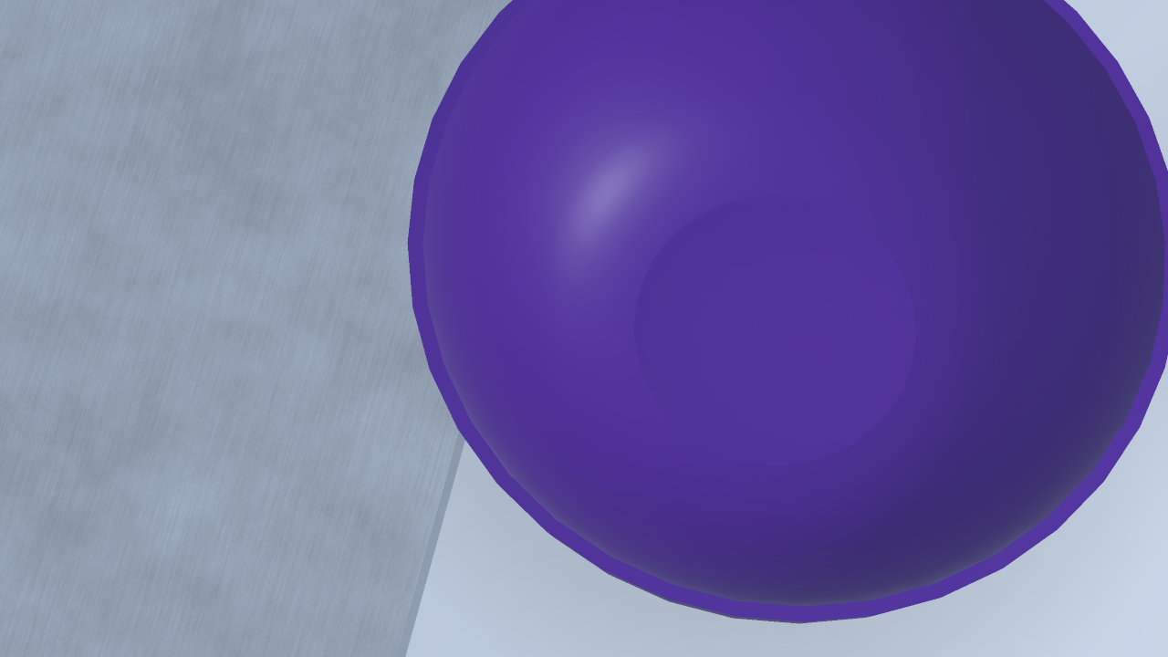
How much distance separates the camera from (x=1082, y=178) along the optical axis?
639 millimetres

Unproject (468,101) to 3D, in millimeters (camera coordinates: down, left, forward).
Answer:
(-46, 23, 622)

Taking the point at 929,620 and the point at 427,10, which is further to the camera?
the point at 427,10

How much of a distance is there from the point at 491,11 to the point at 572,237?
0.999 m

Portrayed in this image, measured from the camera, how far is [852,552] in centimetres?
63.2

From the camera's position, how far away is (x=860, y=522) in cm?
64.2

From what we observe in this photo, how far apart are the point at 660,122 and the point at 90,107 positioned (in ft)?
3.299

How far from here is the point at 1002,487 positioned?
629 millimetres

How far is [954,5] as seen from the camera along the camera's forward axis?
643mm

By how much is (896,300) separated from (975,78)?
5.1 cm

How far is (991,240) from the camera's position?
0.659m

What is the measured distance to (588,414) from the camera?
65.0 centimetres

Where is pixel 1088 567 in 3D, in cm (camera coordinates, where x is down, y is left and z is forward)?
(5.0, -10.6, 65.1)

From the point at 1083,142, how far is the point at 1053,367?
47mm

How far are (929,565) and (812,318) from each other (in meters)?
0.071

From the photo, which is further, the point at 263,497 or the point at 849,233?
the point at 263,497

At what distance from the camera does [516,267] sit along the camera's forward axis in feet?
2.128

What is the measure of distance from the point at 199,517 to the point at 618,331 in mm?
930

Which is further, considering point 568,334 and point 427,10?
point 427,10

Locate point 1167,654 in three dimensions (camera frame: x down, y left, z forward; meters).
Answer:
(0.068, -0.122, 0.646)

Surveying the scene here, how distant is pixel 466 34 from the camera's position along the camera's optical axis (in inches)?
64.69
